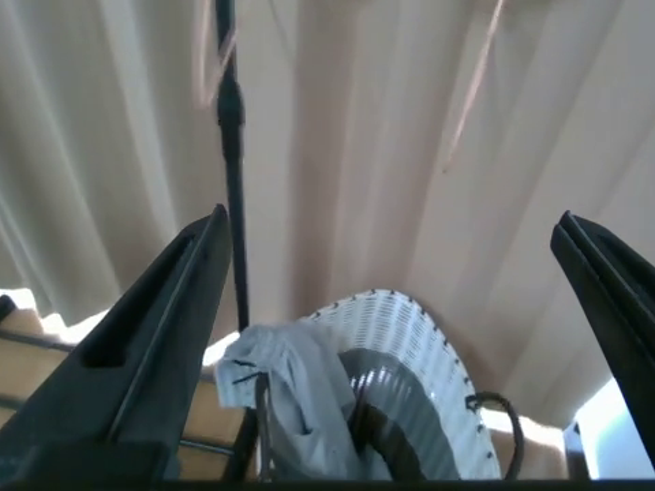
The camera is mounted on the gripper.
Along the viewing direction, how far away is the spot at [210, 165]? Roughly is fine. 825 mm
what is distance of the spot at [101, 292] to the camera
Roughly is fine. 1098 mm
Which is nearer to us in this shot, the spot at [270, 435] or the spot at [482, 314]? the spot at [270, 435]
